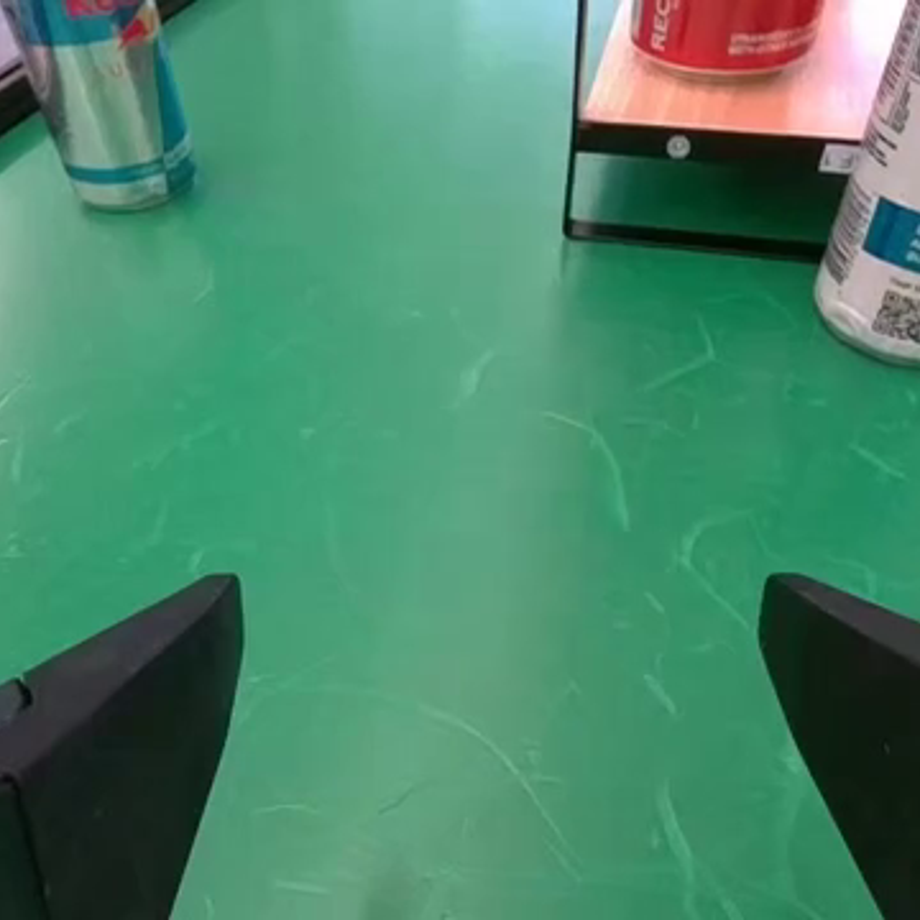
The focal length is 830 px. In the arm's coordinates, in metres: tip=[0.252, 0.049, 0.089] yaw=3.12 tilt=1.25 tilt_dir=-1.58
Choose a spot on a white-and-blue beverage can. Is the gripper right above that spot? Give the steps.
White-and-blue beverage can: pixel (93, 39)
Going straight down, the gripper lands at: (497, 905)
Gap right in the image ~ -0.129 m
Gap up in the image ~ 0.250 m
Image right, in the arm's axes = (cos(yaw), sin(yaw)) = (cos(3.12), sin(3.12)) = (-1.000, 0.022)
Image up, in the arm's axes = (-sin(yaw), cos(yaw)) = (-0.022, -1.000)
Move = gap right * image right + gap up * image up = -0.129 * (-1.000, 0.022) + 0.250 * (-0.022, -1.000) = (0.123, -0.253) m
Goal = tip + move = (0.252, 0.049) + (0.123, -0.253) = (0.375, -0.204) m
Length of the move = sqrt(0.123**2 + (-0.253)**2) = 0.281 m
Lined up (within 0.02 m)? 0.281 >= 0.02, so no
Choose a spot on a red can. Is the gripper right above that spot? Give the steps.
Red can: pixel (706, 37)
Going straight down, the gripper lands at: (497, 905)
Gap right in the image ~ 0.088 m
Gap up in the image ~ 0.244 m
Image right, in the arm's axes = (cos(yaw), sin(yaw)) = (cos(3.12), sin(3.12)) = (-1.000, 0.022)
Image up, in the arm's axes = (-sin(yaw), cos(yaw)) = (-0.022, -1.000)
Move = gap right * image right + gap up * image up = 0.088 * (-1.000, 0.022) + 0.244 * (-0.022, -1.000) = (-0.093, -0.242) m
Goal = tip + move = (0.252, 0.049) + (-0.093, -0.242) = (0.159, -0.193) m
Length of the move = sqrt((-0.093)**2 + (-0.242)**2) = 0.259 m
Lined up (within 0.02 m)? 0.259 >= 0.02, so no
